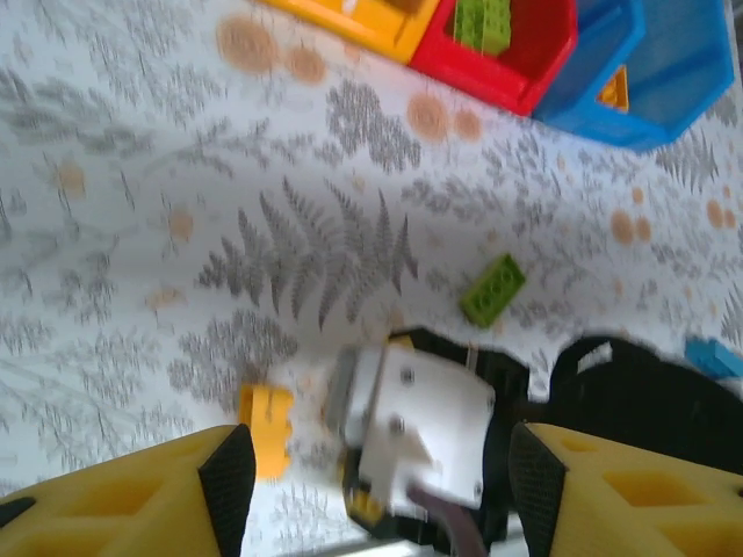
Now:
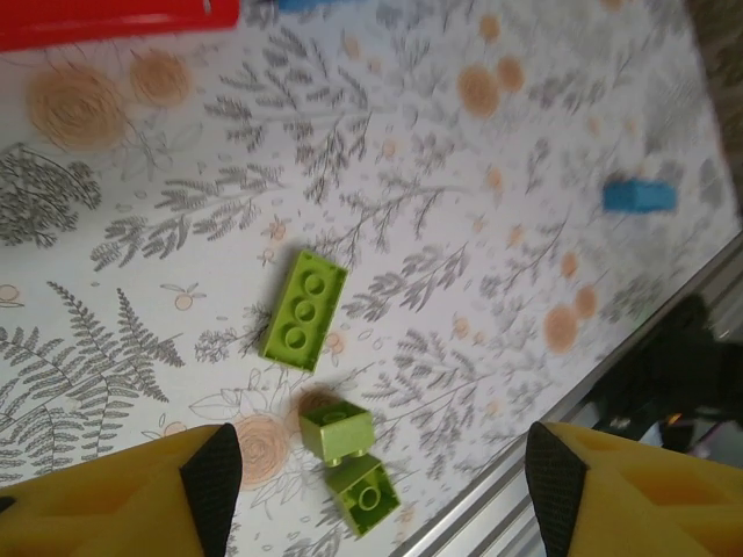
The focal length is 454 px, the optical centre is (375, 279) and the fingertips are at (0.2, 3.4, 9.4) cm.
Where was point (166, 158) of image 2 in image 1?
[455, 163]
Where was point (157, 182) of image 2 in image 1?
[446, 171]
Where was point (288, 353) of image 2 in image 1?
[473, 312]
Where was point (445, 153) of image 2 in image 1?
[593, 252]
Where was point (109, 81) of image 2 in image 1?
[446, 113]
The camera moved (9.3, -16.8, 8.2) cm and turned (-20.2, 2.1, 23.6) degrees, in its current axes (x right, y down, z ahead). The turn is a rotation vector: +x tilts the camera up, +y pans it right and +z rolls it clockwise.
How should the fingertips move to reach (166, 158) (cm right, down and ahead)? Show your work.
In image 1: (455, 163)
Lens distortion: small
Corrected for the turn = (455, 163) rotated by (20.2, -2.1, -23.6) degrees = (352, -53)
Disparity in y = -53 - 158 = -211 px
Pixels from centre = -53 - 279 = -332 px
Depth = (focal length × move down - pixels from centre × move ahead) / disparity = (454 × (-16.8) - (-332) × 8.2) / (-211) = (-7627.2 - (-2722.4)) / (-211) = -4904.8 / (-211) = 23.2 cm
Right of the camera = (x - centre x) × depth / focal length = (166 - 375) × 23.2 / 454 = -10.7 cm
Down from the camera = (y - centre y) × depth / focal length = (158 - 279) × 23.2 / 454 = -6.2 cm
Offset = (right, down, depth) - fingertips = (-10.7, -6.2, 23.2) - (0.2, 3.4, 9.4) = (-10.9, -9.6, 13.8) cm
Between the fingers? no
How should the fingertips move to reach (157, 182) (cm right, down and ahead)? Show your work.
In image 1: (446, 171)
Lens distortion: small
Corrected for the turn = (446, 171) rotated by (20.2, -2.1, -23.6) degrees = (346, -38)
Disparity in y = -38 - 182 = -220 px
Pixels from centre = -38 - 279 = -317 px
Depth = (focal length × move down - pixels from centre × move ahead) / disparity = (454 × (-16.8) - (-317) × 8.2) / (-220) = (-7627.2 - (-2599.4)) / (-220) = -5027.8 / (-220) = 22.9 cm
Right of the camera = (x - centre x) × depth / focal length = (157 - 375) × 22.9 / 454 = -11.0 cm
Down from the camera = (y - centre y) × depth / focal length = (182 - 279) × 22.9 / 454 = -4.9 cm
Offset = (right, down, depth) - fingertips = (-11.0, -4.9, 22.9) - (0.2, 3.4, 9.4) = (-11.2, -8.3, 13.5) cm
Between the fingers? no
